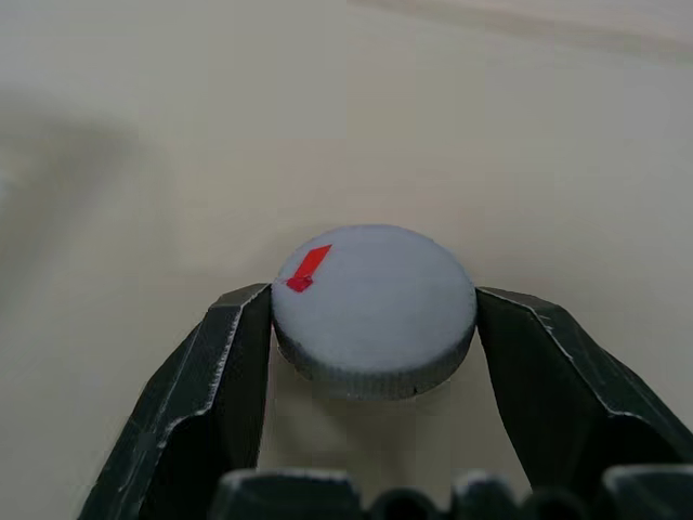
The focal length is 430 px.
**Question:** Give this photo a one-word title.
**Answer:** Grasped

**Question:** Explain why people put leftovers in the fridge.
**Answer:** The cold slows the growth of bacteria, so the food stays safe to eat for longer.

**Question:** From this vantage point, how far off is the lid @ [375, 309]? No need to be exact.
**Answer:** 9 cm

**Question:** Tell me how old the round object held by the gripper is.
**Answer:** I can't tell its age from the photo.

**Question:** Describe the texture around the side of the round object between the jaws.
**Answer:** Its side has fine vertical ridges all the way along the visible edge.

**Question:** narrower than 2 cm, the lid @ [375, 309]? Reply YES or NO.
**Answer:** NO

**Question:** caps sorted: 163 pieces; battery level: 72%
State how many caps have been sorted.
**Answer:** 163 pieces have been sorted.

